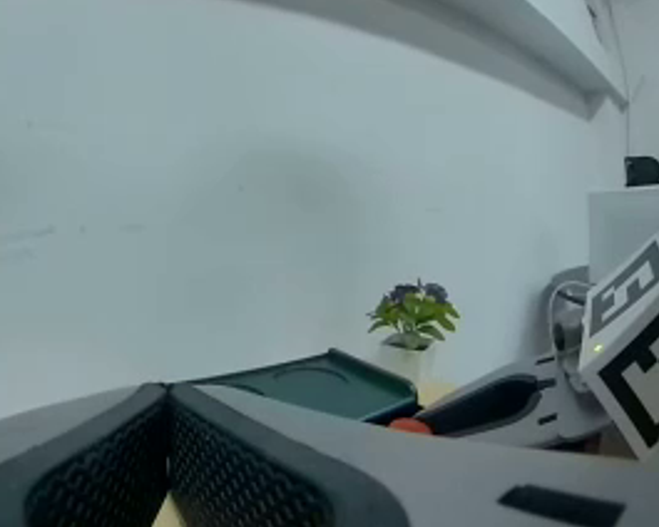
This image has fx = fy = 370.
A string stretched from the spot at x=142, y=277 to the spot at x=128, y=103 would measure two hundred twenty-four millimetres.
Seen from the camera, the spot at x=128, y=103 lies at a depth of three hundred eighty-four millimetres.
The camera depth at the spot at x=351, y=28 is six hundred forty-eight millimetres.
The Euclidean distance from the spot at x=18, y=125 to the spot at x=41, y=135 measures thirty millimetres.
Relative to the camera, the spot at x=18, y=125 sits at a depth of two hundred ninety-eight millimetres.
The camera's distance to the spot at x=105, y=26 comes out to three hundred fifty millimetres.
Comparing the spot at x=142, y=277 with the spot at x=259, y=78, the object at greater depth is the spot at x=259, y=78.
